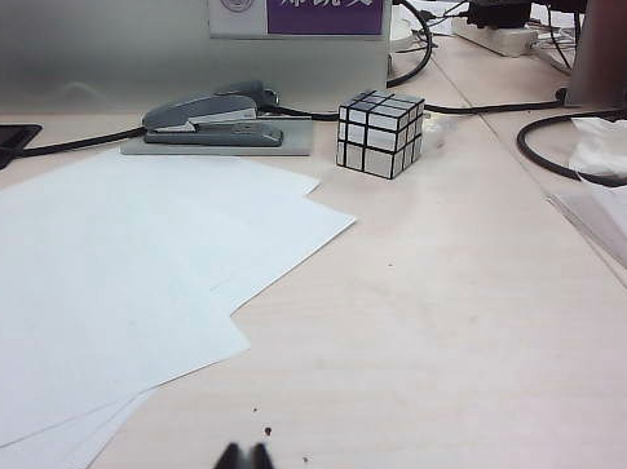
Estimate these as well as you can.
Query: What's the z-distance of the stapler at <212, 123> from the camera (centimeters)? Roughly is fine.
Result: Roughly 57 cm.
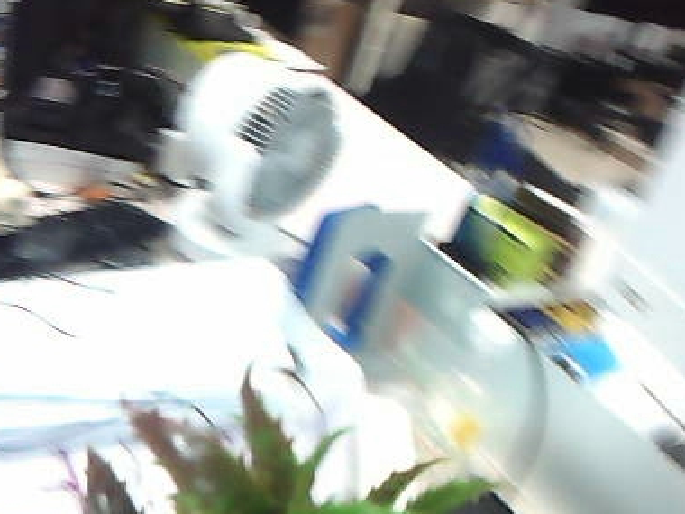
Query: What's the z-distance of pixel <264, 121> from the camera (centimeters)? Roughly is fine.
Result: Roughly 107 cm.
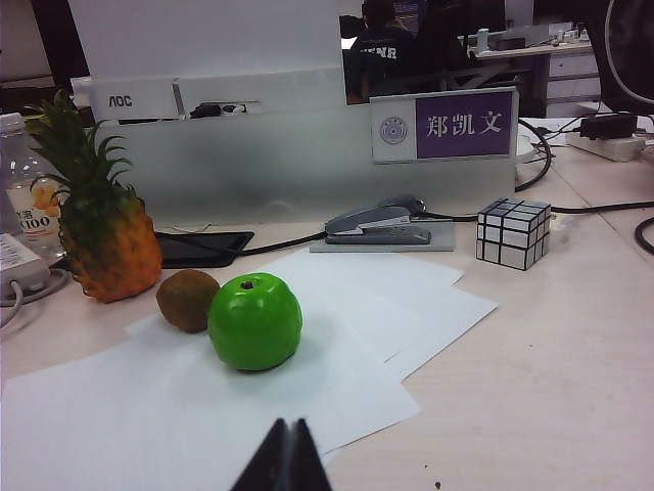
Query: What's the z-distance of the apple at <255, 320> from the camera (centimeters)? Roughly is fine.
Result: Roughly 36 cm.
